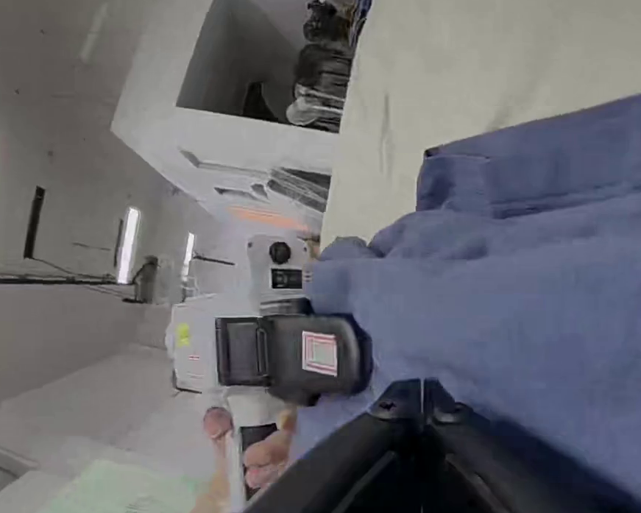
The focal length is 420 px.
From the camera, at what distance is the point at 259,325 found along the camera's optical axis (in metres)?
0.257

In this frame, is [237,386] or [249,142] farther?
[249,142]

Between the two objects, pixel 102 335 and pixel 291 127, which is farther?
pixel 102 335

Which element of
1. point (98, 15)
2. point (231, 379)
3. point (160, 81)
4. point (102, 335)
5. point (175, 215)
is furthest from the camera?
point (175, 215)

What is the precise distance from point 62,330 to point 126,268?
65.02 inches

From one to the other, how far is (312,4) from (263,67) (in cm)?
258.0

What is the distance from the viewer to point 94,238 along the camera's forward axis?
812.4 centimetres

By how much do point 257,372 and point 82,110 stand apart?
8329 millimetres

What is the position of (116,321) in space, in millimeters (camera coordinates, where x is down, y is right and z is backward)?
(1390, -4213, -8085)

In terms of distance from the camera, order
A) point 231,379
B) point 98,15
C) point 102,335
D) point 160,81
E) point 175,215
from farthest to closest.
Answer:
1. point 175,215
2. point 102,335
3. point 98,15
4. point 160,81
5. point 231,379

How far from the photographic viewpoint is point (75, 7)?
555.4cm

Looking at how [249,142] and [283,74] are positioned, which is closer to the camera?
[249,142]

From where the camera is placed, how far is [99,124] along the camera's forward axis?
739.4 cm

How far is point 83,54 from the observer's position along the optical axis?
247.61 inches

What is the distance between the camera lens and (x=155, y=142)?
14.890 ft

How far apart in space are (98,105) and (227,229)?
385.8 cm

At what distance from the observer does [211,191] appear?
269.28 inches

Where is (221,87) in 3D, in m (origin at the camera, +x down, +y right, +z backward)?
(-2.449, -1.574, -5.878)

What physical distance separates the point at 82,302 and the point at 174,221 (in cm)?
290.1

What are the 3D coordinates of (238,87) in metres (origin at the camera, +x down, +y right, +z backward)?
(-2.822, -1.511, -6.771)

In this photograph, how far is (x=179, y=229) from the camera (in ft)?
30.251

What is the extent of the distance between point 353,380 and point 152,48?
5291mm

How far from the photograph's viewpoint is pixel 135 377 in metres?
7.267
